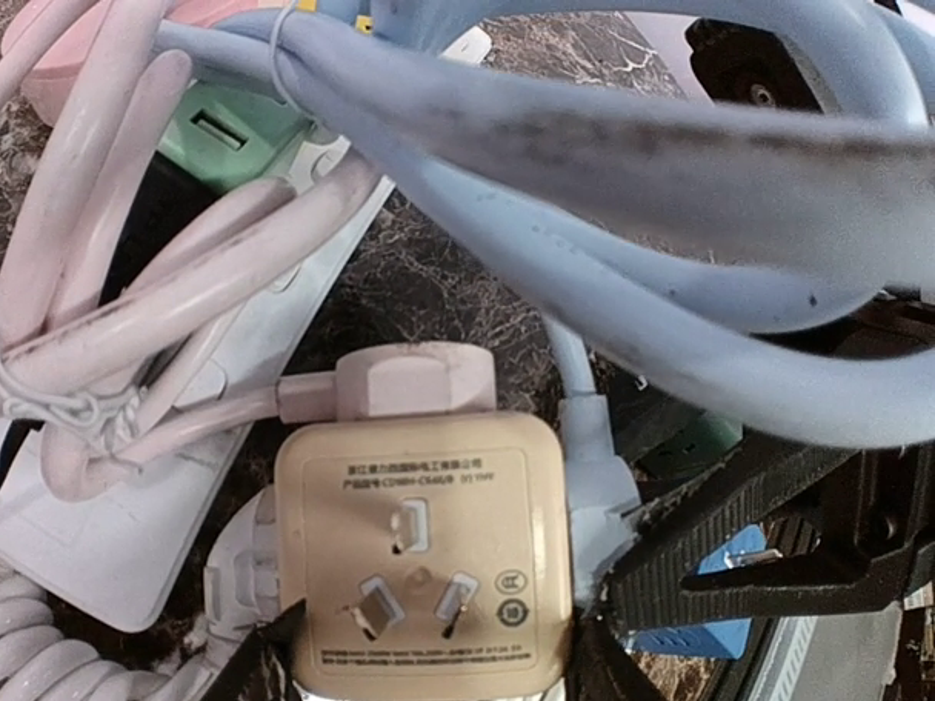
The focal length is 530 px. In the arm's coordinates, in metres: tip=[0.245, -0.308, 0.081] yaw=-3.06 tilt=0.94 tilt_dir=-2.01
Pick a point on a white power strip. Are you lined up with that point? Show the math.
White power strip: pixel (109, 554)
Where the gripper would land if lowered vertically: (442, 650)
Offset right in the image ~ -0.061 m
Offset up in the image ~ 0.015 m
Image right, in the arm's axes = (cos(yaw), sin(yaw)) = (cos(-3.06), sin(-3.06)) = (-0.997, -0.082)
Image up, in the arm's axes = (-sin(yaw), cos(yaw)) = (0.082, -0.997)
Move = offset right * image right + offset up * image up = -0.061 * (-0.997, -0.082) + 0.015 * (0.082, -0.997) = (0.062, -0.010) m
New position = tip + move = (0.245, -0.308) + (0.062, -0.010) = (0.307, -0.318) m
Length of the move = sqrt(0.062**2 + (-0.010)**2) = 0.063 m
Lined up (within 0.02 m)? 0.063 >= 0.02, so no
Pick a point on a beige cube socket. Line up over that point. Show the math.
Beige cube socket: pixel (423, 526)
Where the gripper would land if lowered vertically: (442, 650)
Offset right in the image ~ -0.008 m
Offset up in the image ~ 0.025 m
Image right, in the arm's axes = (cos(yaw), sin(yaw)) = (cos(-3.06), sin(-3.06)) = (-0.997, -0.082)
Image up, in the arm's axes = (-sin(yaw), cos(yaw)) = (0.082, -0.997)
Move = offset right * image right + offset up * image up = -0.008 * (-0.997, -0.082) + 0.025 * (0.082, -0.997) = (0.010, -0.024) m
New position = tip + move = (0.245, -0.308) + (0.010, -0.024) = (0.255, -0.332) m
Length of the move = sqrt(0.010**2 + (-0.024)**2) = 0.026 m
Lined up before the move (within 0.02 m)? 0.026 >= 0.02, so no
